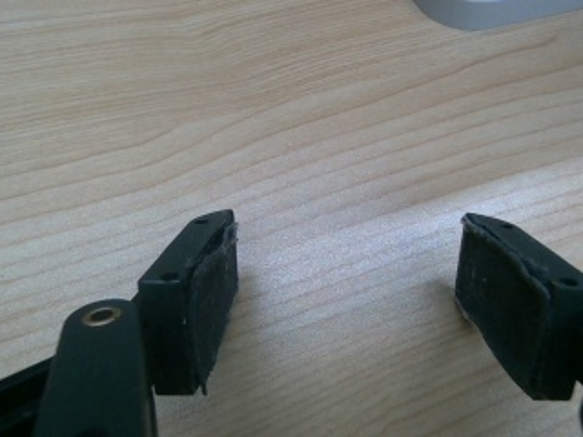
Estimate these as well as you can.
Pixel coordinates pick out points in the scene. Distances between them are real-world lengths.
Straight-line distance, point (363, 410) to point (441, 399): 19 mm.
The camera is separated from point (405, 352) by 99 mm.
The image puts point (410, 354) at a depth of 99 mm.
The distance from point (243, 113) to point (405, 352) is 95 mm.
